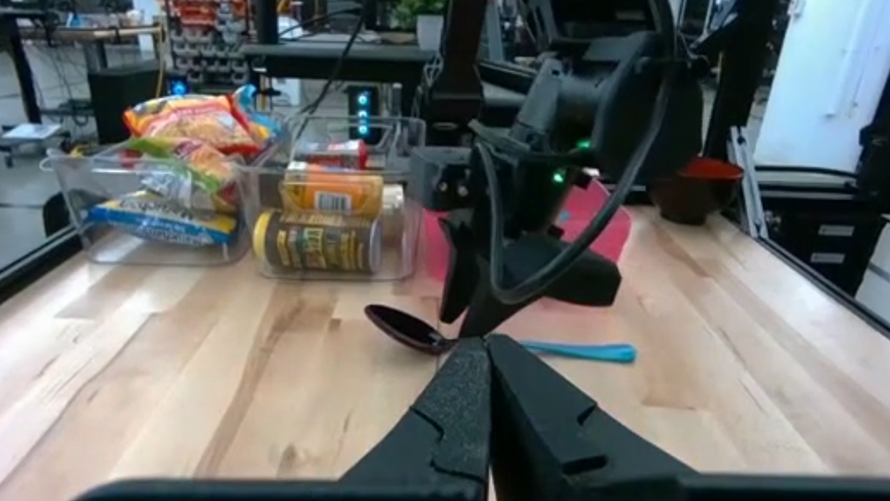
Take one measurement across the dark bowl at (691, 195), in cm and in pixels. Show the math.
Real span ~ 10.5 cm
Opposite edges: (659, 212), (739, 169)
Apparent span = sqrt((739 - 659)**2 + (212 - 169)**2) = 91 px
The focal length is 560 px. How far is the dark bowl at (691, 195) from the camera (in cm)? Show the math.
Distance from the camera = focal length * real span / apparent span = 560 * 10.5 / 91 = 64.6 cm
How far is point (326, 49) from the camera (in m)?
1.213
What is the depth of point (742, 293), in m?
0.513
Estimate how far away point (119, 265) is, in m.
0.526
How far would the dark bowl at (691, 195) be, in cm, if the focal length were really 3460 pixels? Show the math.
Distance from the camera = focal length * real span / apparent span = 3460 * 10.5 / 91 = 399.2 cm
